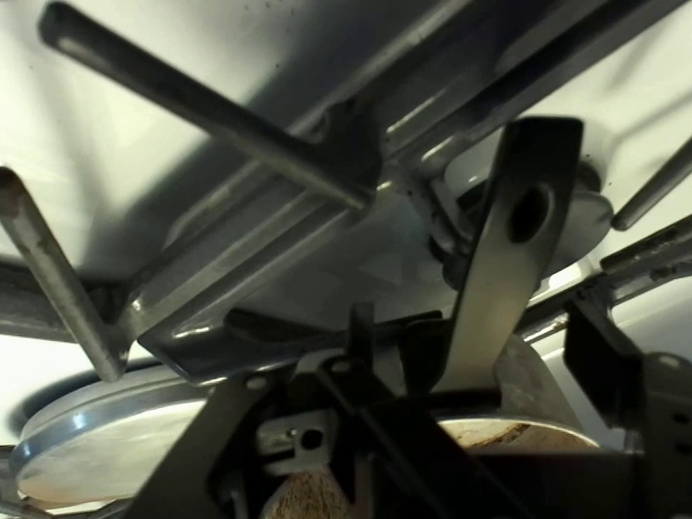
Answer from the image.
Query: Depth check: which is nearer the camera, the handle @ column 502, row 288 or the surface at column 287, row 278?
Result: handle @ column 502, row 288
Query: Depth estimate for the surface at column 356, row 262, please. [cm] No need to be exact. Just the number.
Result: 25
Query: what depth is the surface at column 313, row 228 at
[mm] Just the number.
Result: 171
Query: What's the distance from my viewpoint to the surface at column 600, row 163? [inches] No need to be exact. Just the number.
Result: 9
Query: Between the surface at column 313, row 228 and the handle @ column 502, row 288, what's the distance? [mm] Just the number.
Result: 62
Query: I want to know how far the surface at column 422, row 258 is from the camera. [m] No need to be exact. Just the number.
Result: 0.26
